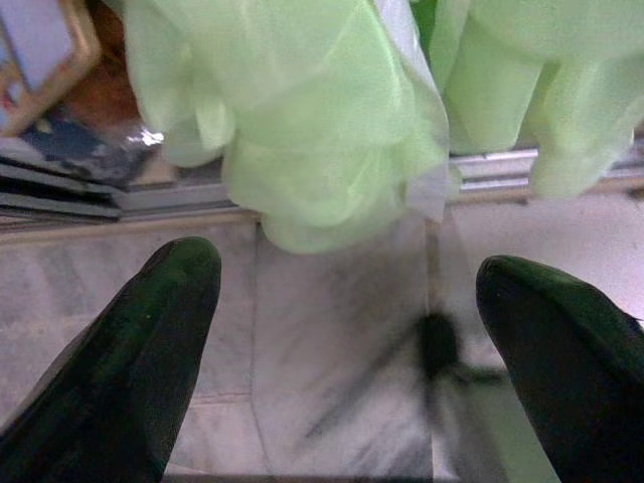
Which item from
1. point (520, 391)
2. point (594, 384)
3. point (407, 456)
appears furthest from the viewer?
point (407, 456)

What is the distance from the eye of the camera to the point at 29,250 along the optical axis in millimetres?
695

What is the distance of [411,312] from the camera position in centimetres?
62.2

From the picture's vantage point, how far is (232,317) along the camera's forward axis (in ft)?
2.154

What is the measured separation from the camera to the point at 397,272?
24.56 inches

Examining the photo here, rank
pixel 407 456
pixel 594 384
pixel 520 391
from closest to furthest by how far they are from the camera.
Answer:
pixel 594 384 < pixel 520 391 < pixel 407 456

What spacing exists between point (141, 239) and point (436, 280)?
476 millimetres

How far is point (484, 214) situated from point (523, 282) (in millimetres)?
558

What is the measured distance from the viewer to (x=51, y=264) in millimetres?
693

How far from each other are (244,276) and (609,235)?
1.802ft

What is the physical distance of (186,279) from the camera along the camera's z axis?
7.8 centimetres

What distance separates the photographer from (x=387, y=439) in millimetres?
611

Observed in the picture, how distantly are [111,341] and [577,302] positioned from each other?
0.077m

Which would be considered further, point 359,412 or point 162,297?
point 359,412

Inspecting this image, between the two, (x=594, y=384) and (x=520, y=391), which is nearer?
(x=594, y=384)

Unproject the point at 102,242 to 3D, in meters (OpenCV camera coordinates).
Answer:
(-0.370, 0.000, 0.680)

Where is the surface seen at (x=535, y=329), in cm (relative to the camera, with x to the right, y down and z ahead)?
(4.1, 1.7, 7.9)

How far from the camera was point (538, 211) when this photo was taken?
0.597 m

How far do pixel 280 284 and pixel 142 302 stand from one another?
0.585m

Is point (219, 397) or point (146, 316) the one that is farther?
point (219, 397)

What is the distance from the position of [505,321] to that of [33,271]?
807mm

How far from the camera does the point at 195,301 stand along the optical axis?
84 mm

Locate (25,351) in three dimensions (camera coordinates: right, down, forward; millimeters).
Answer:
(-506, 186, 693)
